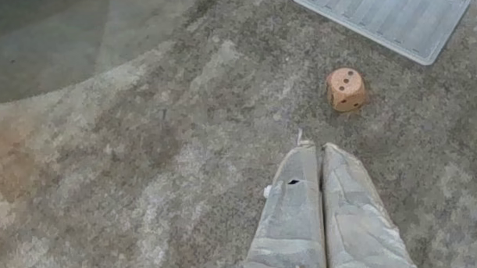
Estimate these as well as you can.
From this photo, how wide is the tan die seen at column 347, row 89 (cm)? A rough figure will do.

5

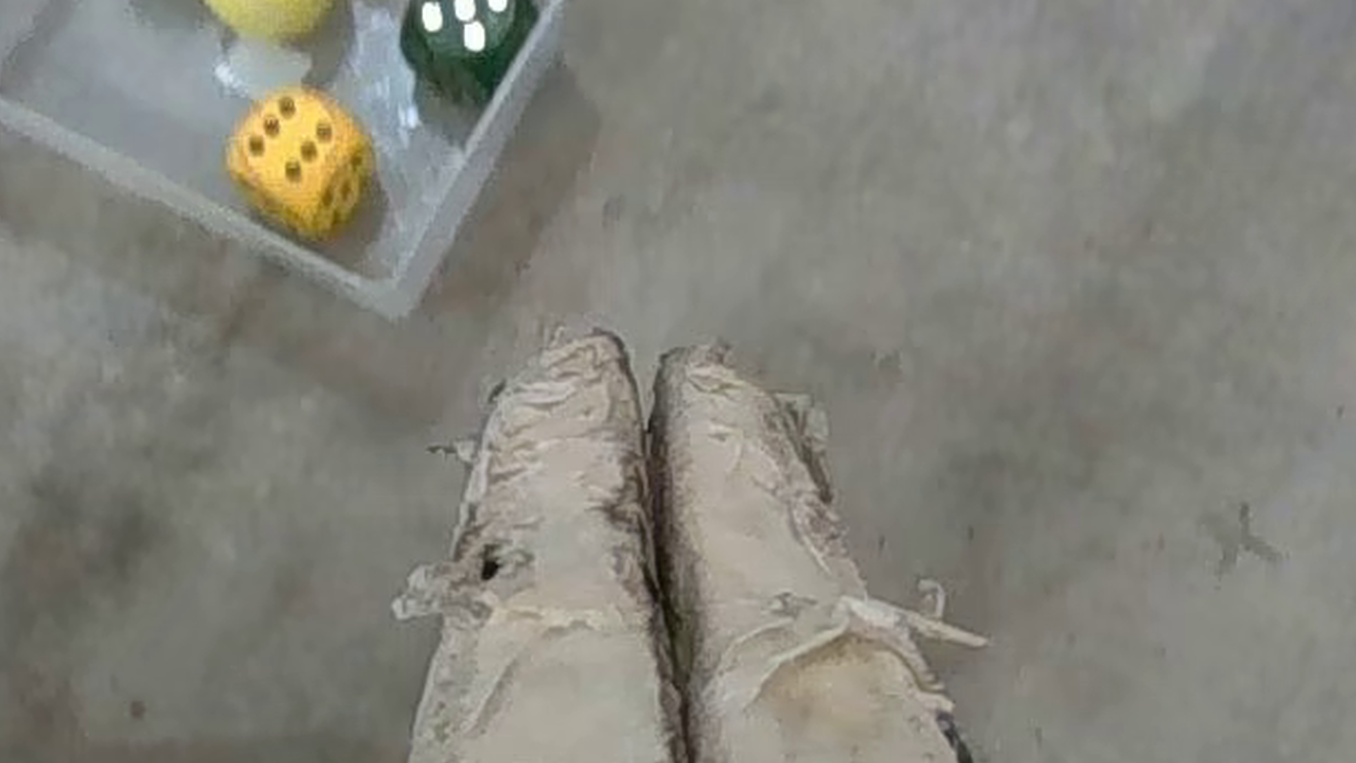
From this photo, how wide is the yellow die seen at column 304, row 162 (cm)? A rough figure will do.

7

